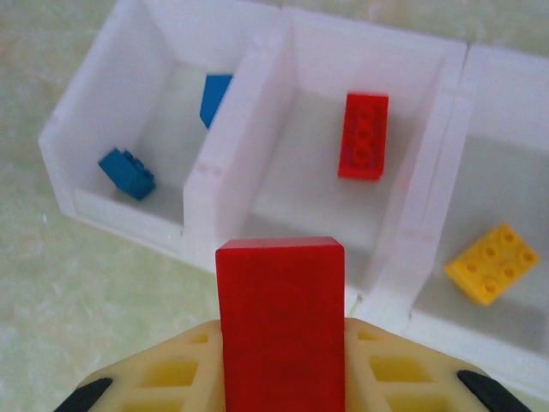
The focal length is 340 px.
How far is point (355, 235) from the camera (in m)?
0.252
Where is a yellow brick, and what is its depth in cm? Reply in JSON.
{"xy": [491, 263], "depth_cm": 21.6}
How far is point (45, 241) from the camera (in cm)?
28.4
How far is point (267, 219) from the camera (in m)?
0.263
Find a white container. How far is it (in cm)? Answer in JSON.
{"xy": [225, 154], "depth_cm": 19.9}
